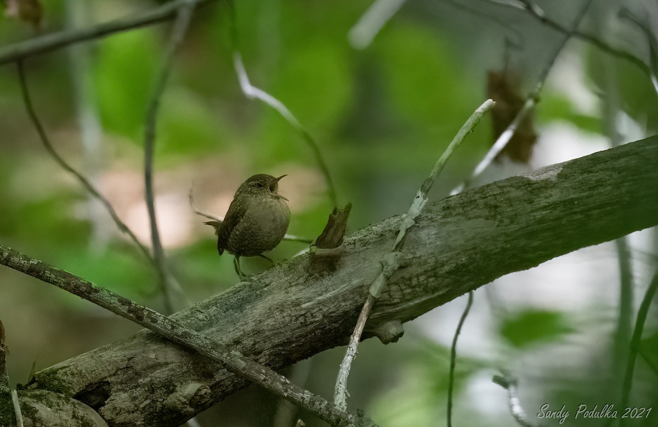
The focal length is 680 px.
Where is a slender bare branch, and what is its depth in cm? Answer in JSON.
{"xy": [394, 255], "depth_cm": 56.6}
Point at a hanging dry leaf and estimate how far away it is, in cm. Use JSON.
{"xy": [508, 114], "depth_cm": 77.1}
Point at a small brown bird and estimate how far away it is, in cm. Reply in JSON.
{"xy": [253, 219], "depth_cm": 61.2}
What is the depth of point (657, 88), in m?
0.602
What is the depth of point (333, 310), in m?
0.566
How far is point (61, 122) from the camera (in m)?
1.053
